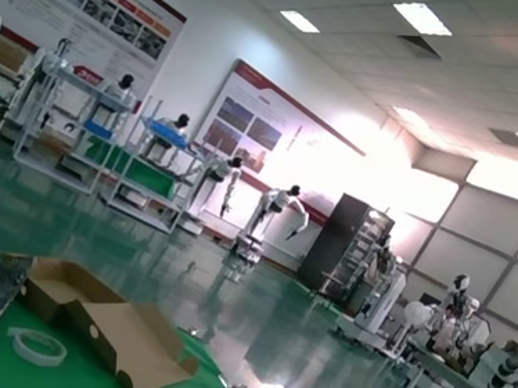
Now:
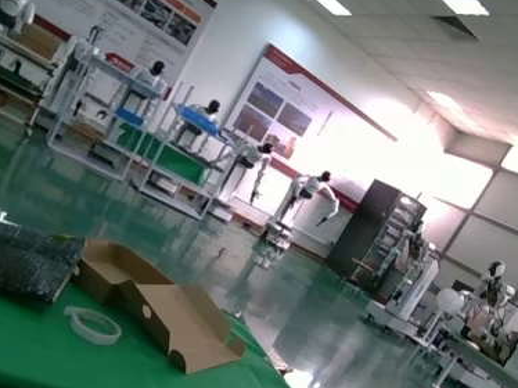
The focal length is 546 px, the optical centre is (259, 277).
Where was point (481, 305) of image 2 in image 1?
[447, 318]
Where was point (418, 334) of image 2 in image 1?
[387, 347]
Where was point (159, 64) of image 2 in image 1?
[129, 78]
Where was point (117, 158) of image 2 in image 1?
[85, 171]
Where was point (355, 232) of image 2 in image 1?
[325, 245]
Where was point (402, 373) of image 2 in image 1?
[371, 386]
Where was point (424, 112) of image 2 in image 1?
[391, 128]
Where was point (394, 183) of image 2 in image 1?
[362, 197]
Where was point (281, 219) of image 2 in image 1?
[252, 233]
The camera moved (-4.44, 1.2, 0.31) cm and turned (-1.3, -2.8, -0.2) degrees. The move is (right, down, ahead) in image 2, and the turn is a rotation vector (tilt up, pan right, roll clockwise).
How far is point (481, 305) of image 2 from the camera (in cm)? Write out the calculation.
Match in image 1: (447, 318)
Lens distortion: small
With the camera's turn undone = (447, 318) rotated by (1.3, 2.8, 0.2) degrees = (477, 307)
Parallax in x = 477 - 481 = -4 px, too small to triangulate
Estimated depth ≈ 611.6 cm
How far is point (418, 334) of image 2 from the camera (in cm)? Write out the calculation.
Match in image 1: (387, 347)
Lens distortion: small
With the camera's turn undone = (387, 347) rotated by (1.3, 2.8, 0.2) degrees = (415, 336)
Parallax in x = 415 - 418 = -3 px, too small to triangulate
Estimated depth ≈ 754.4 cm
